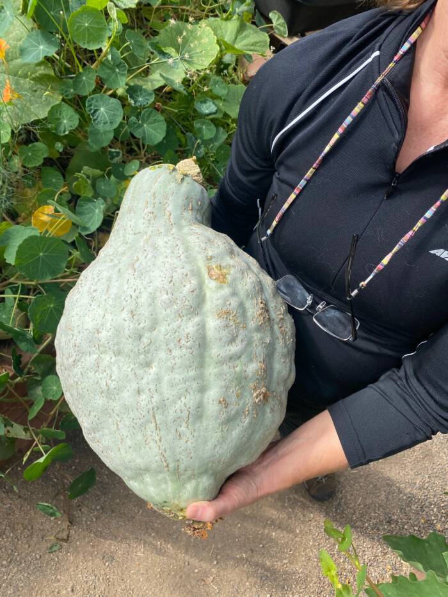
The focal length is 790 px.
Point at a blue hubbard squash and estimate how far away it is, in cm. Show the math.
Pixel: (175, 347)
Endpoints: (162, 165), (183, 516)
Size in pixels = √((183 - 162)² + (516 - 165)²) = 352 px
True size ≈ 38.3 cm
Depth = focal length × true size / size in pixels = 790 × 38.3 / 352 = 86.0 cm
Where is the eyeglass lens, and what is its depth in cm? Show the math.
Pixel: (335, 322)
Endpoints: (317, 312), (351, 333)
Size in pixels = √((351 - 317)² + (333 - 312)²) = 40 px
True size ≈ 4.9 cm
Depth = focal length × true size / size in pixels = 790 × 4.9 / 40 = 96.8 cm
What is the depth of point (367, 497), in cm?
145.0
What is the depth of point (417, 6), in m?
0.857
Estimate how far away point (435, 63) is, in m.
0.840
